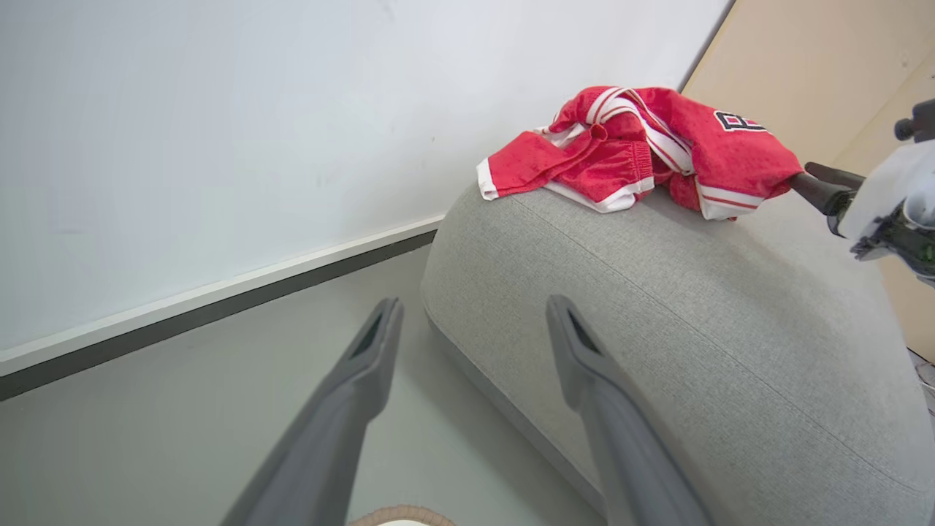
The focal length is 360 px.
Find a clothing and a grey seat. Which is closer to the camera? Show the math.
Clothing: pixel (621, 146), depth ≈ 37.5 cm
Grey seat: pixel (693, 307), depth ≈ 32.4 cm
Comparison: 32.4 < 37.5
Answer: grey seat
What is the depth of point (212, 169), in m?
0.40
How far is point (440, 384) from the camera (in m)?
0.57
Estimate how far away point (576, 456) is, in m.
0.42
